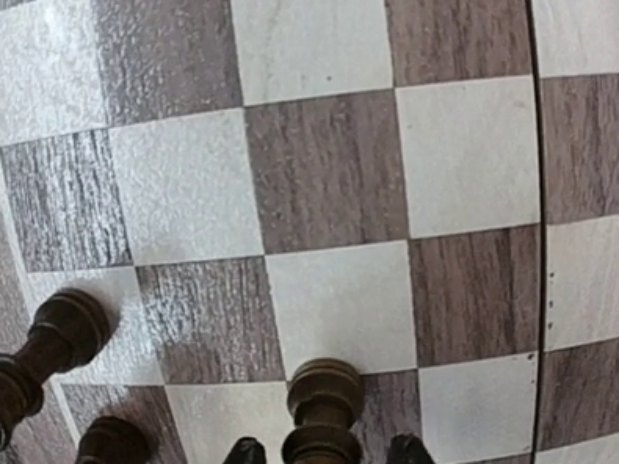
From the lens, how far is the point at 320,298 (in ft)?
0.37

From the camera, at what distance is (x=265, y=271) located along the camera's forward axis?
113 mm

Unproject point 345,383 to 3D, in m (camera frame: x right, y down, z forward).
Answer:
(0.008, 0.033, 0.112)

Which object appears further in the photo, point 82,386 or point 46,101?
point 82,386

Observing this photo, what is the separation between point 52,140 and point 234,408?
2.92 inches

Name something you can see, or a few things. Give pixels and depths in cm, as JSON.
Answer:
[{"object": "square checkered wooden board", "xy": [309, 14], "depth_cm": 9.7}]

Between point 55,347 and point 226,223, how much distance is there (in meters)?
0.04

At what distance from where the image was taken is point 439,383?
11.7cm

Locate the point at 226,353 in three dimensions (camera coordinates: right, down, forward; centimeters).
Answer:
(-1.9, 2.8, 11.9)

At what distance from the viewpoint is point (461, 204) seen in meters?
0.10

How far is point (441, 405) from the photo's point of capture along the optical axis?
0.391 ft

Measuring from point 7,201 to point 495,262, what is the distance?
11.1cm

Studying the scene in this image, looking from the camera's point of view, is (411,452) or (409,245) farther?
(409,245)

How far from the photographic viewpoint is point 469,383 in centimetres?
11.7

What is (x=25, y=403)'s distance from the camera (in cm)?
8.6

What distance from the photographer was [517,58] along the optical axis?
96 millimetres

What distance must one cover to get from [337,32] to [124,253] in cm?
6.5

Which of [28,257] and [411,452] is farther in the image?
[28,257]
